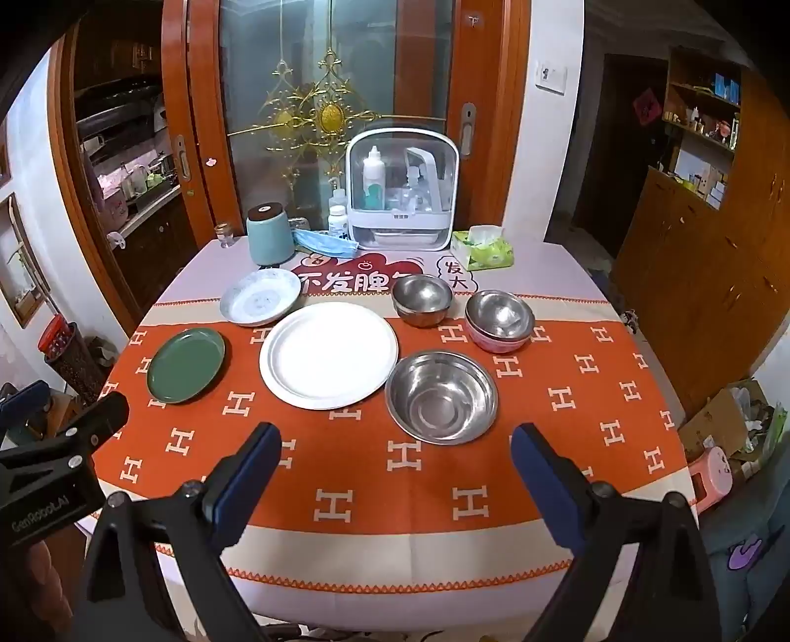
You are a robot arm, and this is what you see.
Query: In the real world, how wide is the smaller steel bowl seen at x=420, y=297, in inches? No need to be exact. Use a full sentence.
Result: Side to side, the width of the smaller steel bowl seen at x=420, y=297 is about 4 inches.
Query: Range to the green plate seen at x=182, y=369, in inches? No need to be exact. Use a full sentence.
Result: The camera is separated from the green plate seen at x=182, y=369 by 18 inches.
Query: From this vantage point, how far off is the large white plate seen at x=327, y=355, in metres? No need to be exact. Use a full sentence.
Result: The estimated depth of the large white plate seen at x=327, y=355 from the camera is 0.49 metres.
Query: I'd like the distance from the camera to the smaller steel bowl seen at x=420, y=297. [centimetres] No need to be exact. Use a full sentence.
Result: Along the camera's viewing axis, the smaller steel bowl seen at x=420, y=297 is 55 centimetres out.
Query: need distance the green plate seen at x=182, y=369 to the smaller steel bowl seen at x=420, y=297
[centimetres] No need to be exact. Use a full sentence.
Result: In the real scene, the green plate seen at x=182, y=369 and the smaller steel bowl seen at x=420, y=297 are separated by 47 centimetres, point to point.
